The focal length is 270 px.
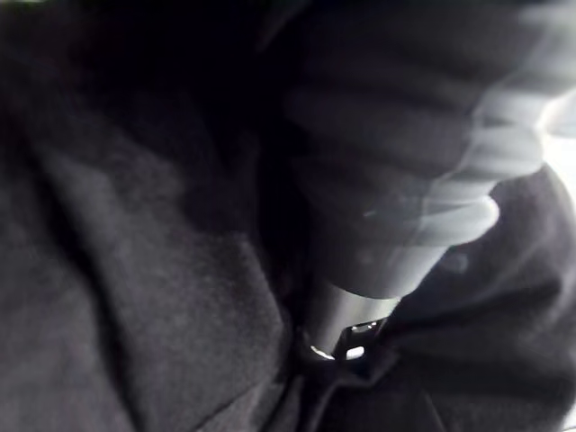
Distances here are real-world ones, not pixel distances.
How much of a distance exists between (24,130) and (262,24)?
2.39 inches

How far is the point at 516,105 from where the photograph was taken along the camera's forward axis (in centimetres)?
4.9

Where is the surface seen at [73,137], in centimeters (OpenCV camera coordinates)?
(-5.5, -2.2, 6.8)

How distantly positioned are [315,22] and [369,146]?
0.026m

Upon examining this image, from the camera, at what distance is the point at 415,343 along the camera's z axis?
0.093m

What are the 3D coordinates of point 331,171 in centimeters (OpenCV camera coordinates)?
(0.9, -1.3, 6.6)

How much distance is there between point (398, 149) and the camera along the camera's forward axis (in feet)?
0.180

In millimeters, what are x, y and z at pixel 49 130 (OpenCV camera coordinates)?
(-60, -23, 66)

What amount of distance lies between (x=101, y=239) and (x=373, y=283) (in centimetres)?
7.0

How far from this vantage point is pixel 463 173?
5.7 cm

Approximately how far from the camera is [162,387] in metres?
0.064

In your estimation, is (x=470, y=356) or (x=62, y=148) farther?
(x=470, y=356)

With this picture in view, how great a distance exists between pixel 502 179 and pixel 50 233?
4.04 inches

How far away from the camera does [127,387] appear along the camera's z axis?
0.062 meters

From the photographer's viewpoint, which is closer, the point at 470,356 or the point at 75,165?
the point at 75,165

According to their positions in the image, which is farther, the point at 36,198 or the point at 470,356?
the point at 470,356

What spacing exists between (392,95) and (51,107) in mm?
82

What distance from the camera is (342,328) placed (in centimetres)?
7.8

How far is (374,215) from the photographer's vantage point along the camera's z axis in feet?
0.221

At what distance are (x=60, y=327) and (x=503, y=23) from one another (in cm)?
10.1

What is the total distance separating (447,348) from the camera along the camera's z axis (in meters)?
0.090
